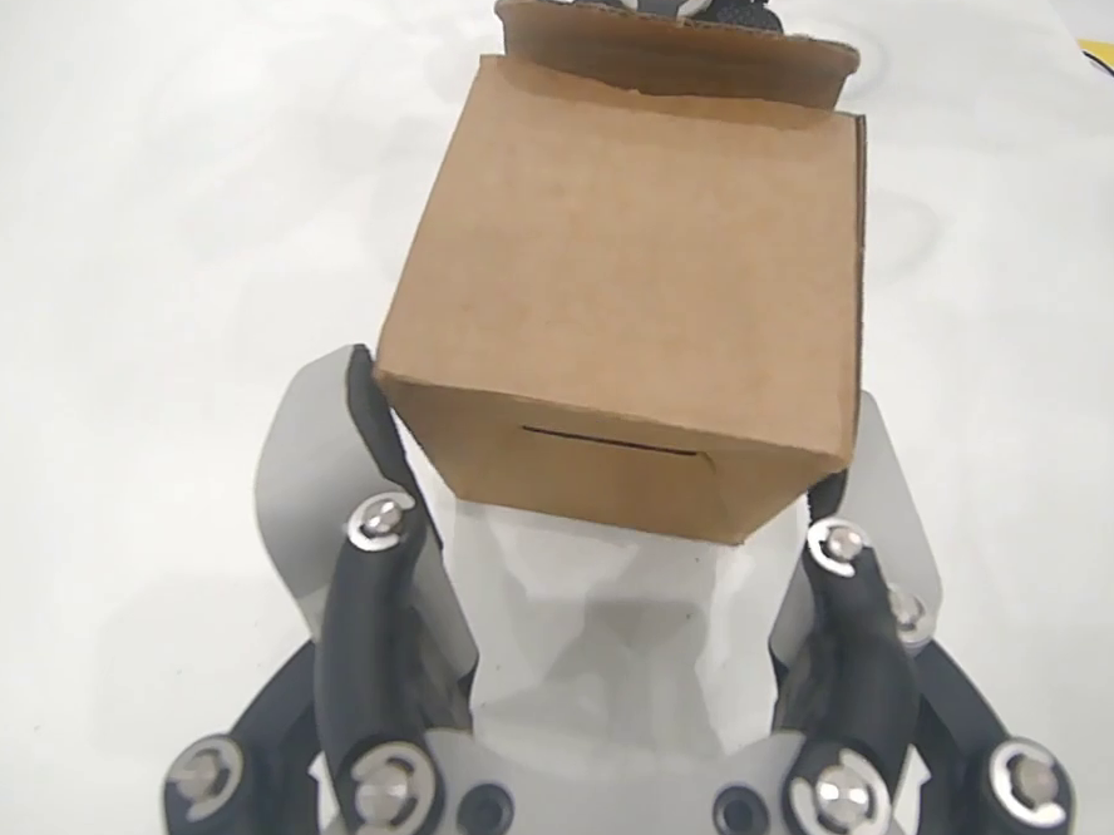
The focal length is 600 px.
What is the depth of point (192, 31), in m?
0.267
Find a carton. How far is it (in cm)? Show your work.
Location: (631, 310)
Edge pixels: (405, 265), (861, 342)
Apparent span = sqrt((861 - 405)**2 + (342 - 265)**2) = 462 px
True span ~ 8.1 cm
Distance from the camera = focal length * true span / apparent span = 600 * 8.1 / 462 = 10.5 cm
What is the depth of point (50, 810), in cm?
12.1
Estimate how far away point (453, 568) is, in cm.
15.7
